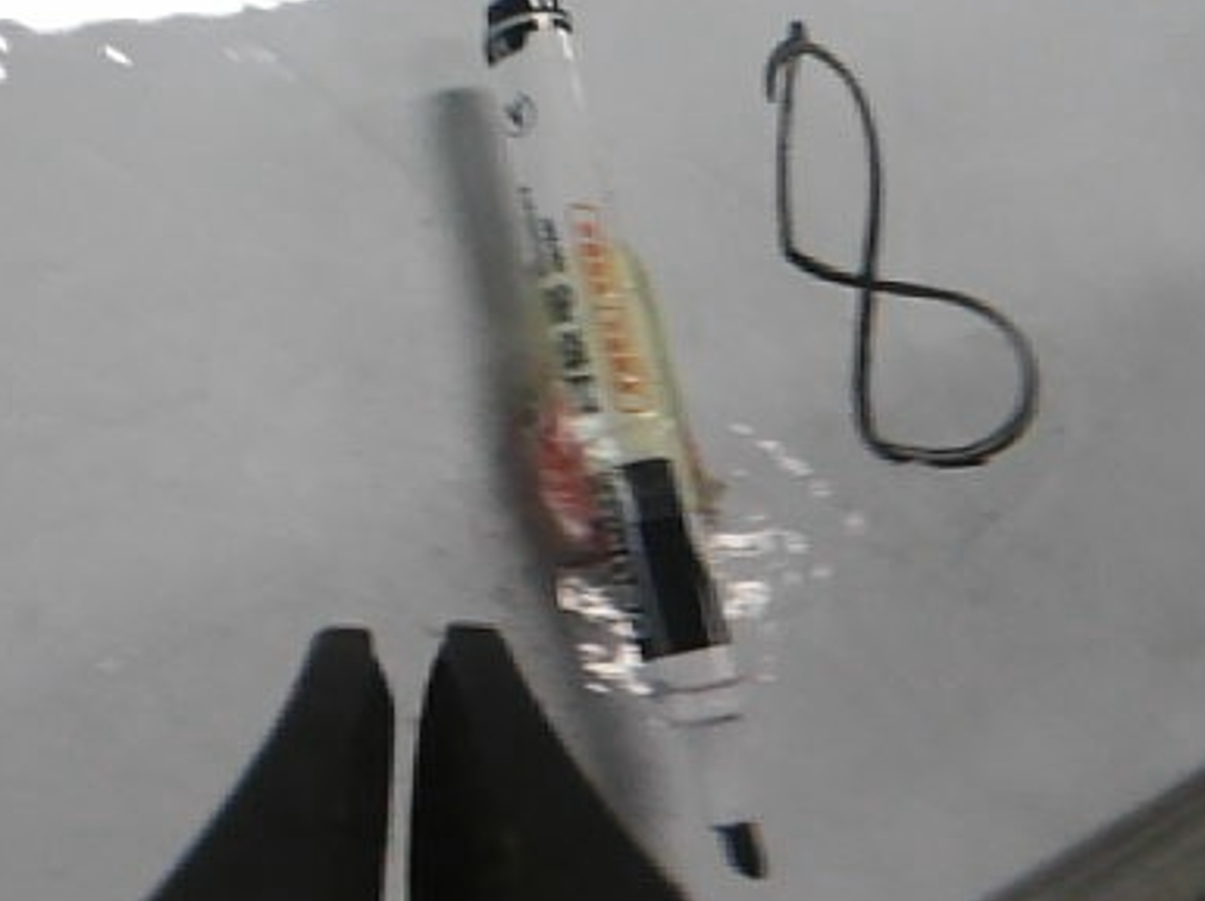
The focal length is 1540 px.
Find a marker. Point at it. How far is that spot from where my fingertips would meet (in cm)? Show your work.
Where the fingertips would meet: pixel (409, 739), depth: about 11.6 cm
Marker: pixel (624, 489), depth: about 22.6 cm
Ahead = object depth - fingertip depth = 22.6 - 11.6 = 11.0 cm
Right of the fingertips: about 3.1 cm
Down from the fingertips: about -0.5 cm
Straight-line distance = sqrt(ahead^2 + right^2 + down^2) = sqrt(11.0^2 + 3.1^2 + (-0.5)^2) = 11.4 cm
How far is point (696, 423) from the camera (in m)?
0.265
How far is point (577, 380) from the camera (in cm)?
23.4
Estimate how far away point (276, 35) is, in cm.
25.0
